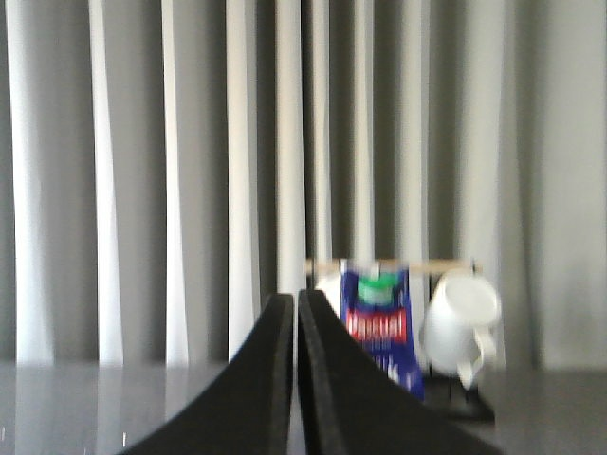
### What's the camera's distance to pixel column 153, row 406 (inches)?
24.0 inches.

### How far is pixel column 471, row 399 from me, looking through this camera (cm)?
60.8 centimetres.

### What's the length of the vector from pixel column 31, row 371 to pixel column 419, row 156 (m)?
0.719 metres.

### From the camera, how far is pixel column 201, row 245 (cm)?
80.1 centimetres.

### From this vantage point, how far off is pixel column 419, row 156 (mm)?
751 millimetres.

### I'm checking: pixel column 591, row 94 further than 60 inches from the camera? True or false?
False.

